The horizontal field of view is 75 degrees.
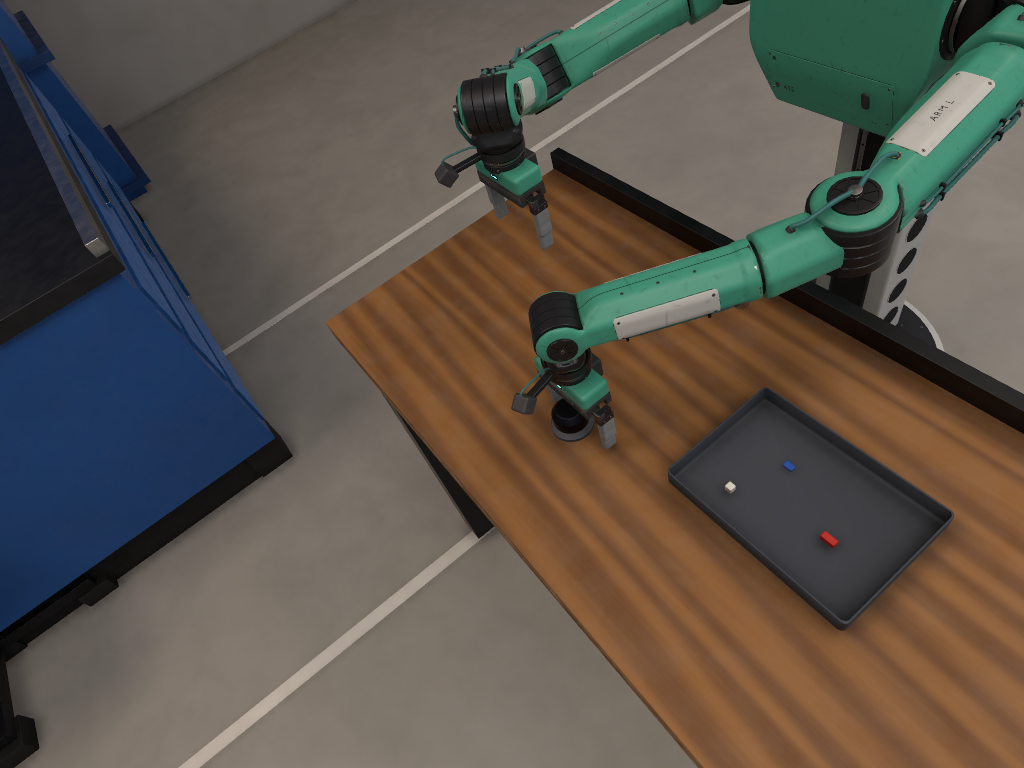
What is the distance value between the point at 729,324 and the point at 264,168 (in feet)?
10.502

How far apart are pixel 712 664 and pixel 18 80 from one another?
2.889m

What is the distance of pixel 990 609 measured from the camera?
74.5 cm

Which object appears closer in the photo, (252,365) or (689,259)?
(689,259)

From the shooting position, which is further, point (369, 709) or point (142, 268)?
point (142, 268)

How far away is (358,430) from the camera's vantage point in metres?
2.306

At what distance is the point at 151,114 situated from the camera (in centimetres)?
435.4

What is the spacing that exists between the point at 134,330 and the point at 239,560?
2.645 feet

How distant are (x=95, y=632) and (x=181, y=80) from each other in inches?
146.38

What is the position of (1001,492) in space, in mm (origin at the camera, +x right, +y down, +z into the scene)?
(606, 134, 819)

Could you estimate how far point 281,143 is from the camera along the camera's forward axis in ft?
12.137

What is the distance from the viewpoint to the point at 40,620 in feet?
6.703

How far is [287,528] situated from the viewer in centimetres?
212.7

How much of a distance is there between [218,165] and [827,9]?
351.1 cm

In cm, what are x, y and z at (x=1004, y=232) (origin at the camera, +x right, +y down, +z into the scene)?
(162.2, -49.9, 217.9)

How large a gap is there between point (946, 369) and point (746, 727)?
541 mm

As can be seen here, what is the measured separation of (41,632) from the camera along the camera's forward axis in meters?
2.095

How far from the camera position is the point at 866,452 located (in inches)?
35.03

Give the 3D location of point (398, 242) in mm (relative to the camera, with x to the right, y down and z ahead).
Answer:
(-498, -621, 2903)

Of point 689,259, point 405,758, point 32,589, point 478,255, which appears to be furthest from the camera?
point 32,589

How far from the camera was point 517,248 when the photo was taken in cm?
130.7

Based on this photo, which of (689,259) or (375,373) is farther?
(375,373)

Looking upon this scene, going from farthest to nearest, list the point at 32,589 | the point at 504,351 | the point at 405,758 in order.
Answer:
the point at 32,589 > the point at 405,758 > the point at 504,351
